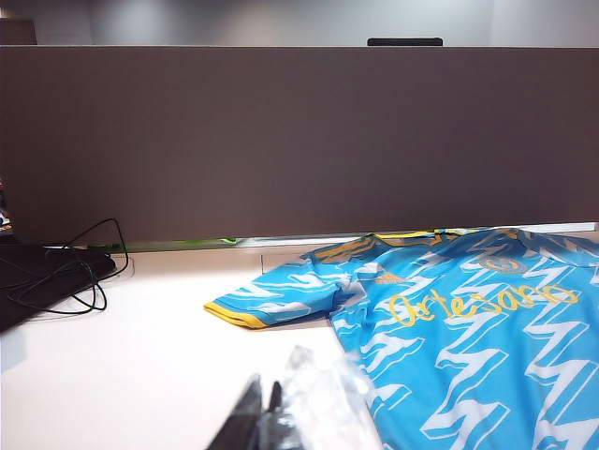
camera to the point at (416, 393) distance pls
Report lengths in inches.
15.7 inches
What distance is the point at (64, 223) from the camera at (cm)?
74.6 centimetres
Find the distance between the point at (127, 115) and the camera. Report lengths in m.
0.683 metres
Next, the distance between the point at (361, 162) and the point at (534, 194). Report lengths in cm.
35.1 centimetres
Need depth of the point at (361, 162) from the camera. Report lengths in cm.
75.7 centimetres
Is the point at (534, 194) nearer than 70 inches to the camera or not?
Yes
